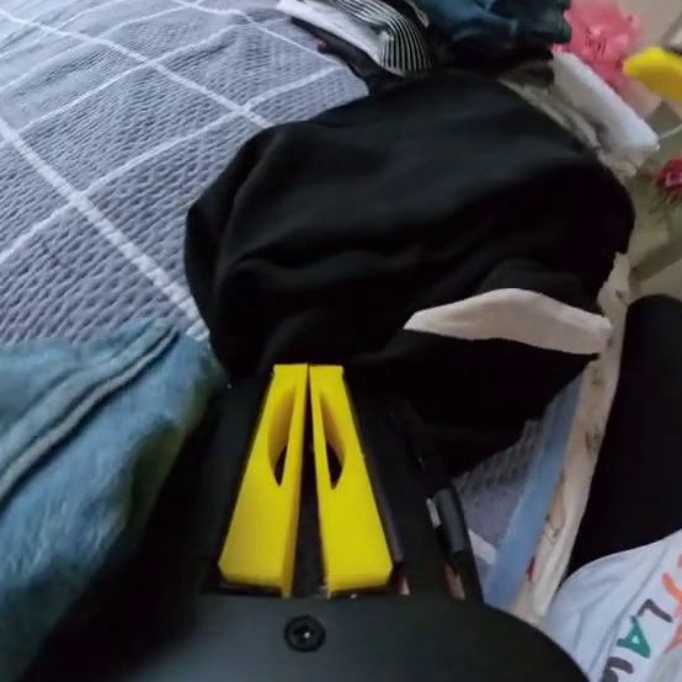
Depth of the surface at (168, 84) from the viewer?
0.296 metres
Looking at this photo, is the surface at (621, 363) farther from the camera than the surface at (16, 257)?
yes
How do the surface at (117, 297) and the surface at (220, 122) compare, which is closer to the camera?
the surface at (117, 297)
